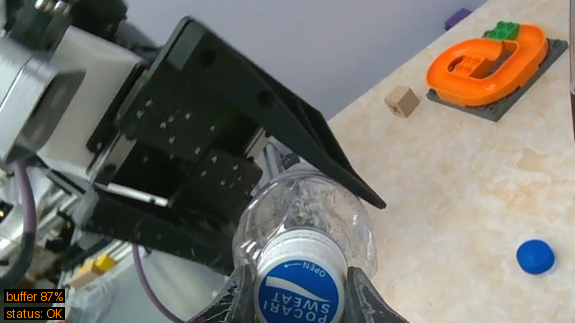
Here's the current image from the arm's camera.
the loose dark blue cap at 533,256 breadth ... 30 mm
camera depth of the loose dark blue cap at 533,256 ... 401 mm
